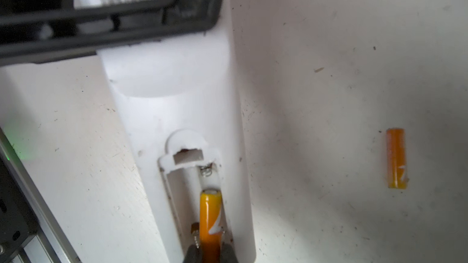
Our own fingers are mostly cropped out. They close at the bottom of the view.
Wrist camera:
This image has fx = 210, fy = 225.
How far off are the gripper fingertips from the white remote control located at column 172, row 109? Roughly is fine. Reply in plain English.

Around 6 cm, I'd say.

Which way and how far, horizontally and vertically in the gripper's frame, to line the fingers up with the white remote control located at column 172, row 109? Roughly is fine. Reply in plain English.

The gripper should go 1 cm left and 6 cm up.

